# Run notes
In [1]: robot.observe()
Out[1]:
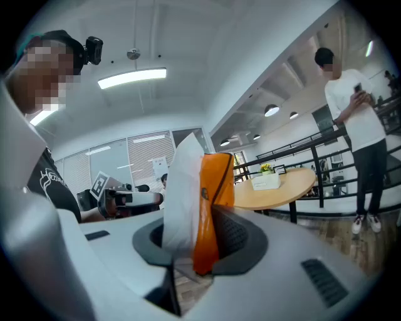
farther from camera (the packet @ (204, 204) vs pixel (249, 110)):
pixel (249, 110)
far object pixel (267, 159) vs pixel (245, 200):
pixel (267, 159)
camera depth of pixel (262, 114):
4.31 meters
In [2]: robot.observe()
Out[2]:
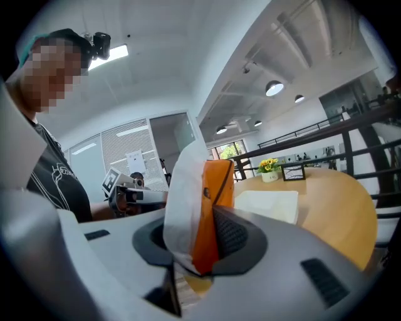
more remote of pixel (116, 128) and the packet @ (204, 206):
pixel (116, 128)
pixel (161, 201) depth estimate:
0.20 meters
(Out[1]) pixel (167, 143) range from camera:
2.07 meters
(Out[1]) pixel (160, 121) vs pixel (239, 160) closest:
pixel (160, 121)
